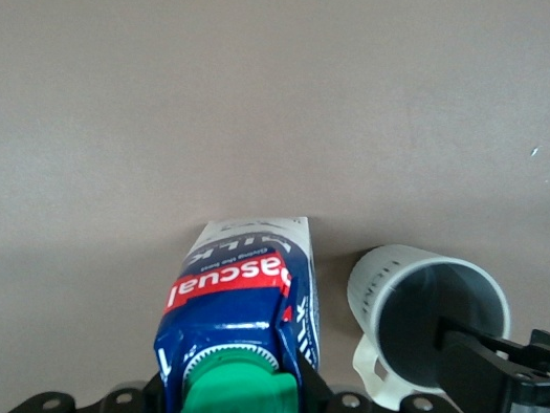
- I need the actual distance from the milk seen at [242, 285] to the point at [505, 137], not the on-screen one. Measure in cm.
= 28.4
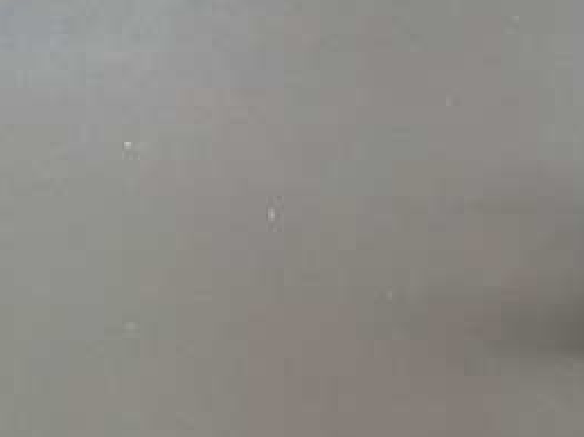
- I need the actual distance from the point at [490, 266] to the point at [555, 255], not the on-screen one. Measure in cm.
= 4.4
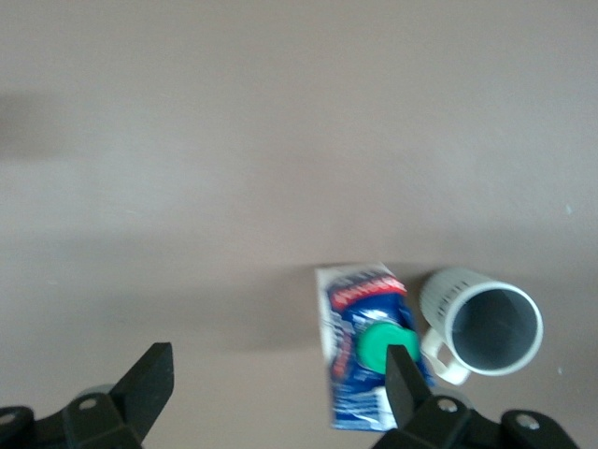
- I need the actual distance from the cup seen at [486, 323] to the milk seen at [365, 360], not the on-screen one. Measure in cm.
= 24.3
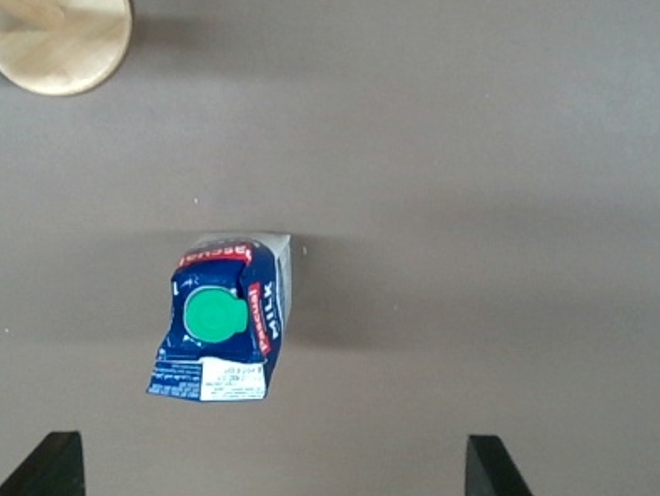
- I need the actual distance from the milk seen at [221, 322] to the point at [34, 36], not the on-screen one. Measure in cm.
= 31.6
